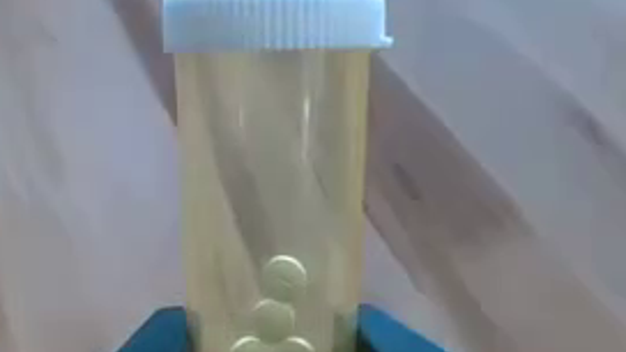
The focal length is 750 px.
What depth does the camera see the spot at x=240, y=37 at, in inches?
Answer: 3.4 in
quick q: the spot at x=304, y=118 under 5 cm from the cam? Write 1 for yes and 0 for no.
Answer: 0
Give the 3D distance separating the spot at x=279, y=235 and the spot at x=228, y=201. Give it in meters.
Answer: 0.007 m
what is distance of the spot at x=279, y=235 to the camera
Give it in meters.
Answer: 0.091 m
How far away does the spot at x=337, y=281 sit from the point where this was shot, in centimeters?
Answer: 9.5 cm
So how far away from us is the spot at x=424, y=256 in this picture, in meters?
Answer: 0.249 m
